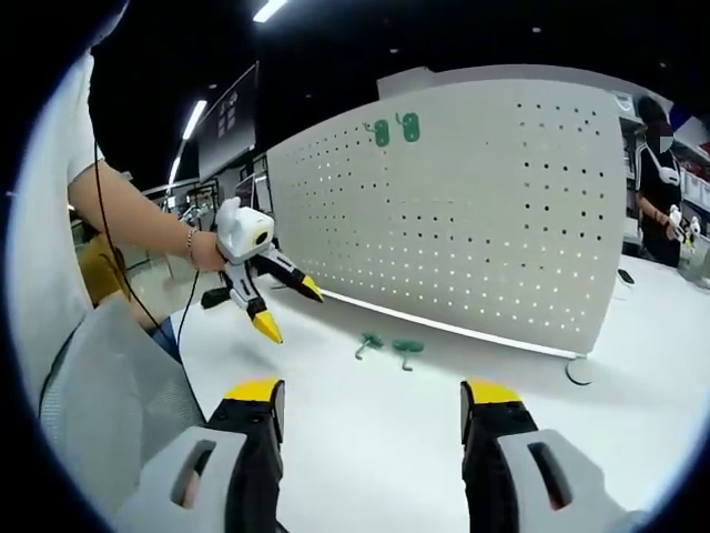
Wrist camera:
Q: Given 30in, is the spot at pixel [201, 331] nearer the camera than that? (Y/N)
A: Y
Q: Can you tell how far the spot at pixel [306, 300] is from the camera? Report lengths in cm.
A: 52.2cm
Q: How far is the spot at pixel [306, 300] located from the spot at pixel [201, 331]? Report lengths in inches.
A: 10.3in
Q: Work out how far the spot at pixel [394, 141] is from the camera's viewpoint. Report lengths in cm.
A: 31.2cm
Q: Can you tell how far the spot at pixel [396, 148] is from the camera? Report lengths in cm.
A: 31.4cm
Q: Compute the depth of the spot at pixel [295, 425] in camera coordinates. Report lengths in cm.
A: 21.4cm
